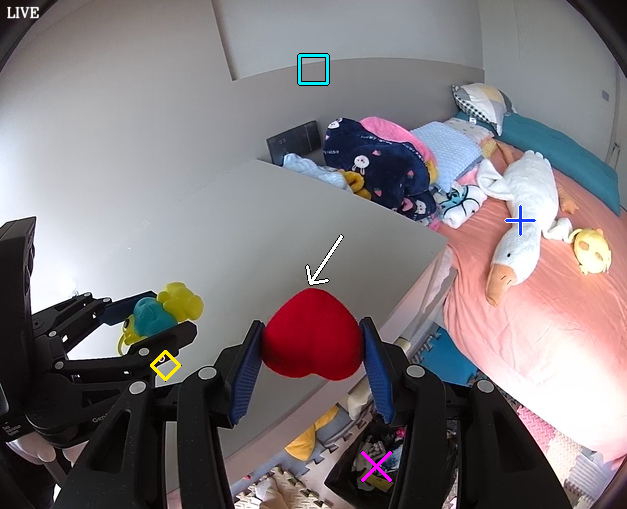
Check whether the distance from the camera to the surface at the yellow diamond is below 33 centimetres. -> Yep.
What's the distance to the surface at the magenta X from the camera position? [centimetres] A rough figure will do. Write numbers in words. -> Fifty-six centimetres.
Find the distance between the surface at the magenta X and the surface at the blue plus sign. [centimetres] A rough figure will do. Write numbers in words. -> Ninety-two centimetres.
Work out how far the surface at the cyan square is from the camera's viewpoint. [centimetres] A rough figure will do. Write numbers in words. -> Fifty-four centimetres.
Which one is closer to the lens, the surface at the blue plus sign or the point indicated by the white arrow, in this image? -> The point indicated by the white arrow.
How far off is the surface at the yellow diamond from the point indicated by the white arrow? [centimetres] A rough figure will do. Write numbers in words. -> Twenty-one centimetres.
